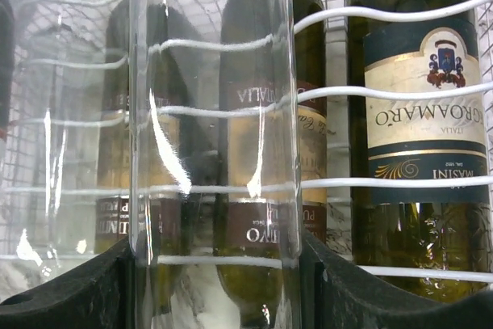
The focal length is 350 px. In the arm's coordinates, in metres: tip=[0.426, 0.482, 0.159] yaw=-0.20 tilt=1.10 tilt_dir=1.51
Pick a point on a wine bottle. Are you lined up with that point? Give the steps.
Wine bottle: pixel (417, 139)
Going straight down, the gripper lands at: (225, 232)
Gap right in the picture: about 0.089 m
Gap up in the picture: about 0.049 m
Picture right, in the arm's axes = (cos(yaw), sin(yaw)) = (cos(-0.20), sin(-0.20)) = (0.980, -0.199)
Picture up, in the arm's axes = (-sin(yaw), cos(yaw)) = (0.199, 0.980)
Move = gap right * picture right + gap up * picture up = 0.089 * (0.980, -0.199) + 0.049 * (0.199, 0.980) = (0.097, 0.030) m
New position = tip + move = (0.426, 0.482) + (0.097, 0.030) = (0.523, 0.512) m
Length of the move = sqrt(0.097^2 + 0.030^2) = 0.102 m
Lined up (within 0.02 m)? 0.102 >= 0.02, so no
